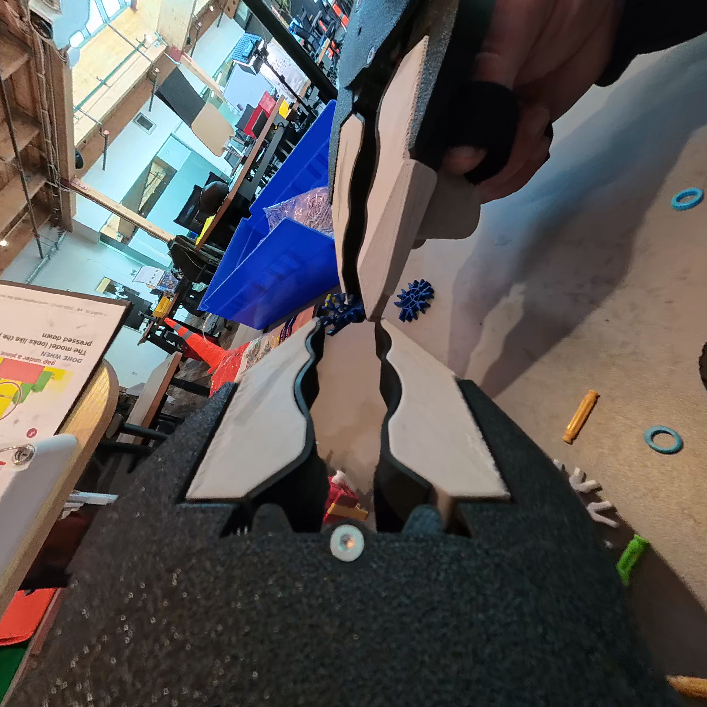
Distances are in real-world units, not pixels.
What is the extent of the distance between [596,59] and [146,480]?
0.803ft

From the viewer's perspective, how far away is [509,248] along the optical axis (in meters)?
0.203

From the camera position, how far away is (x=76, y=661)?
4.1 cm

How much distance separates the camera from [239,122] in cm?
305.0

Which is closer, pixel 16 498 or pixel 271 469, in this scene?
pixel 271 469

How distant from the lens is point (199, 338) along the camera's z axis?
10.643 ft

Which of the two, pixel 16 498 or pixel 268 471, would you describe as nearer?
pixel 268 471

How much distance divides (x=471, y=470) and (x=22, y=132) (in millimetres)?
7147

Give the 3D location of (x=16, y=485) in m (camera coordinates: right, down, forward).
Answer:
(-0.192, 0.075, 0.169)

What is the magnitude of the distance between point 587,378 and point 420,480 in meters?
0.120

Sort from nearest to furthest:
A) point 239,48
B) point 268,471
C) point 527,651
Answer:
point 527,651
point 268,471
point 239,48

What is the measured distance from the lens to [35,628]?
1.125 meters

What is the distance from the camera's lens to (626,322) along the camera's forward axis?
0.447ft

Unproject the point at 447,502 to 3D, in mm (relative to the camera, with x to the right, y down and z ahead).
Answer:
(20, 31, 62)

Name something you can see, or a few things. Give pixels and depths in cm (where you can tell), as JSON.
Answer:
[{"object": "yellow rod", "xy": [579, 415], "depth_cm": 13.1}, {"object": "teal ring", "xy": [664, 440]}, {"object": "counter", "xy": [573, 306], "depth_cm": 15.6}]

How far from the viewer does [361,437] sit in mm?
230

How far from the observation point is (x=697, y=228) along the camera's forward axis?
5.18 inches

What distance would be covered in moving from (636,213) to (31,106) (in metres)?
7.078
